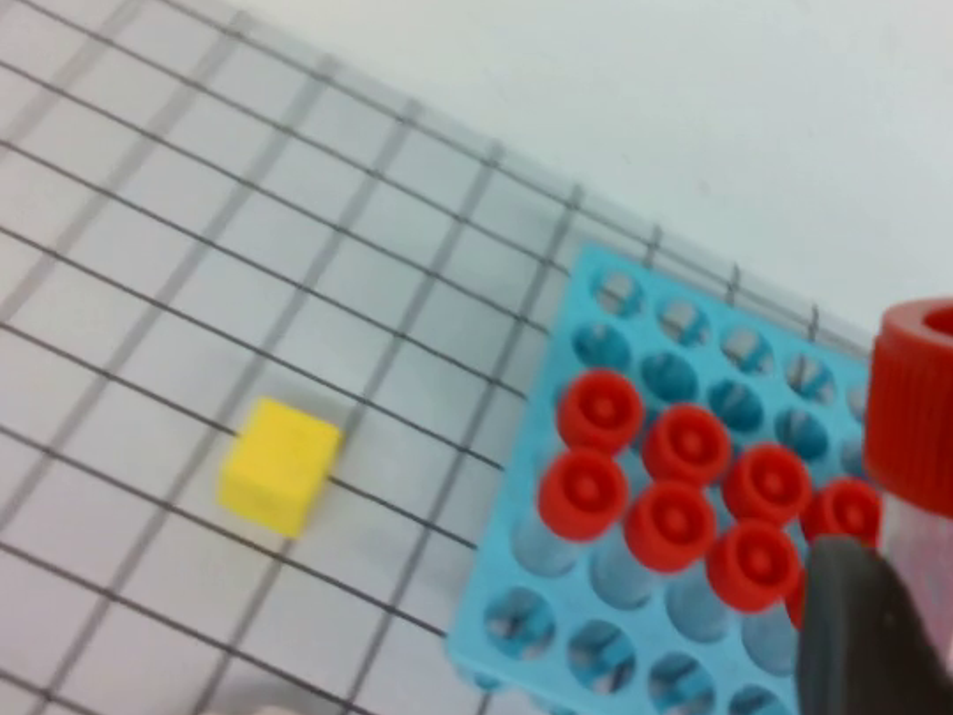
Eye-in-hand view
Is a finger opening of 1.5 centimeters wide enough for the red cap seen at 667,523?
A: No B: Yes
A
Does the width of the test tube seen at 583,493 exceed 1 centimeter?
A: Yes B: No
A
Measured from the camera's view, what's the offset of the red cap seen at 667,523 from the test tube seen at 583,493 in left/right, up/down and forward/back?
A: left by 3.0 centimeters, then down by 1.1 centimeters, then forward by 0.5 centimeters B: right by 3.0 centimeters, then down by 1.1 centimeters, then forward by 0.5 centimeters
B
